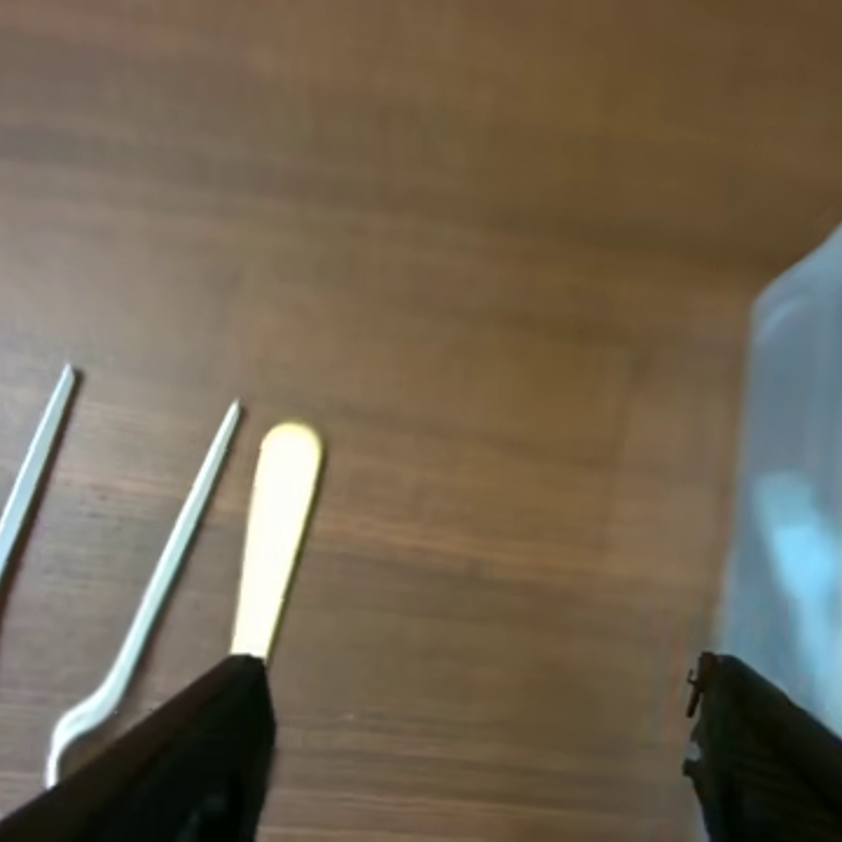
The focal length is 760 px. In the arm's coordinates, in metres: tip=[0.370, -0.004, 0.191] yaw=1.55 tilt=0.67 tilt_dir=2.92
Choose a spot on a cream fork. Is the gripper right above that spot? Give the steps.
Cream fork: at (277, 539)
Spot straight below the gripper: (405, 613)
Error right in the image: about -0.050 m
Error up in the image: about 0.027 m
Image right, in the arm's axes = (cos(yaw), sin(yaw)) = (cos(1.55), sin(1.55)) = (0.021, 1.000)
Image up, in the arm's axes = (-sin(yaw), cos(yaw)) = (-1.000, 0.021)
Move = error right * image right + error up * image up = -0.050 * (0.021, 1.000) + 0.027 * (-1.000, 0.021) = (-0.028, -0.049) m
Goal = tip + move = (0.370, -0.004) + (-0.028, -0.049) = (0.342, -0.053) m
Distance to move = sqrt((-0.028)^2 + (-0.049)^2) = 0.056 m
Lined up (within 0.02 m)? 0.056 >= 0.02, so no
